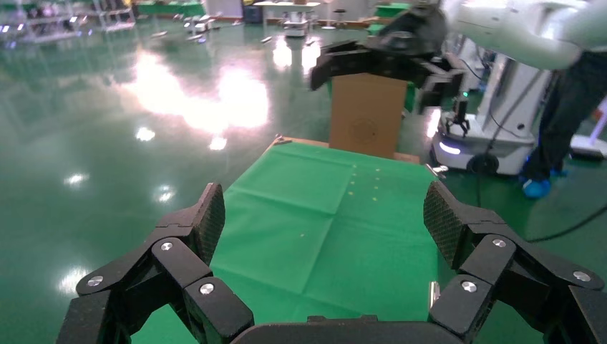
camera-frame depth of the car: Not found
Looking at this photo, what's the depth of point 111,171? Approximately 2.38 metres
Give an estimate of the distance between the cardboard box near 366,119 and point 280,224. Approximately 1.21 metres
